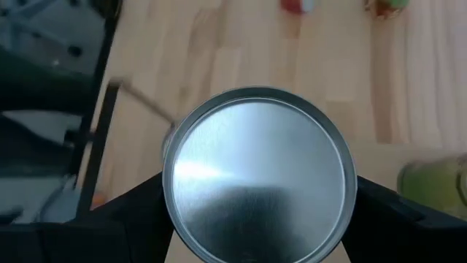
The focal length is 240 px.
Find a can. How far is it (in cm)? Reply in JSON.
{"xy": [257, 175], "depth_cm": 7.9}
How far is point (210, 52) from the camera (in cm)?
40.2
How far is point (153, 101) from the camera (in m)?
0.397
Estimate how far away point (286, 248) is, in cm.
7.2
